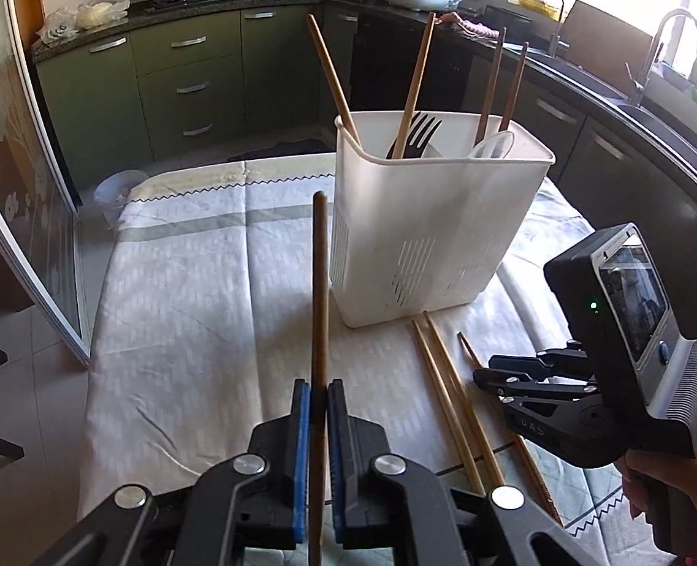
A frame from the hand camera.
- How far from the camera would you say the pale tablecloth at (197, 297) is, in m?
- That's 0.308 m.
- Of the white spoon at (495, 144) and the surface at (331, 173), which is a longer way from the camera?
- Looks like the surface at (331, 173).
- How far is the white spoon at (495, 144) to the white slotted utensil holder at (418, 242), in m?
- Roughly 0.104 m.
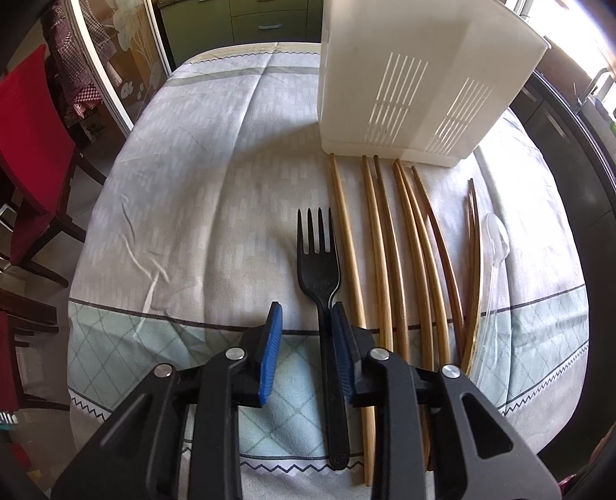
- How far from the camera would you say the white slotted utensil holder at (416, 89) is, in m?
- That's 0.106 m.
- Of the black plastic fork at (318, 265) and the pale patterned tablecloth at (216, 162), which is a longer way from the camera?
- Looks like the pale patterned tablecloth.
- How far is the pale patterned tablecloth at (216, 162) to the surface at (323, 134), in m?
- Roughly 0.086 m.
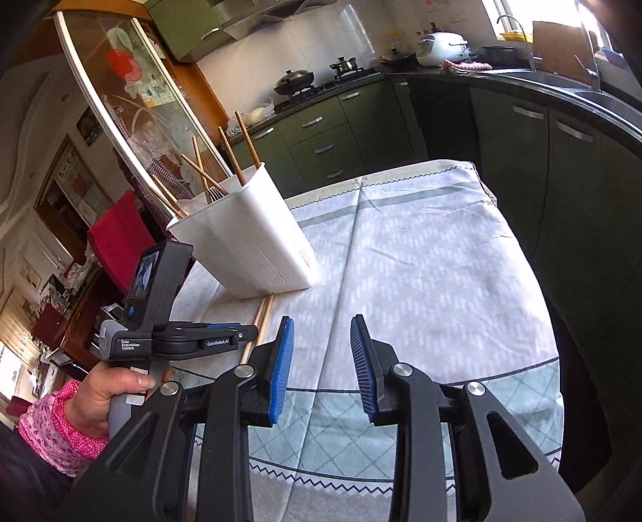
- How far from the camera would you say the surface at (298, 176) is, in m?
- That's 1.759 m.
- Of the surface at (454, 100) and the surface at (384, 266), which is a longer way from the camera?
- Looks like the surface at (454, 100).
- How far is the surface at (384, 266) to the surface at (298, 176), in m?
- Roughly 1.629 m.
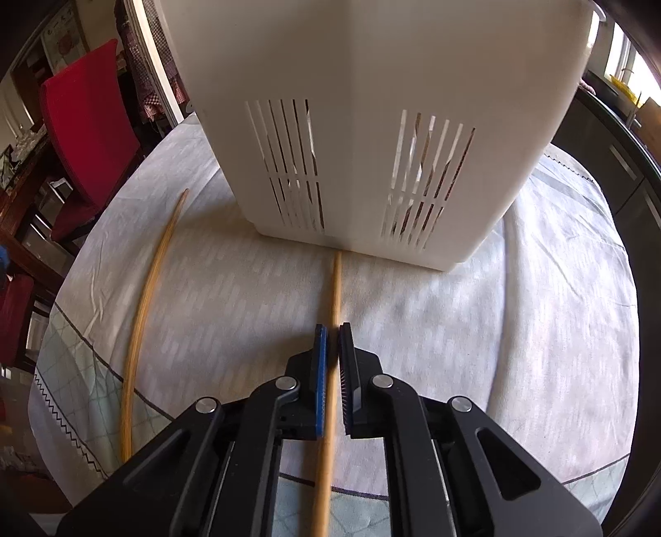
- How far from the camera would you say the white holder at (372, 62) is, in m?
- That's 0.050 m.
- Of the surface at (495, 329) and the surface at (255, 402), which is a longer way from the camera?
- Looks like the surface at (495, 329).
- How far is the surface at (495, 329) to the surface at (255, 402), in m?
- Roughly 0.132 m.
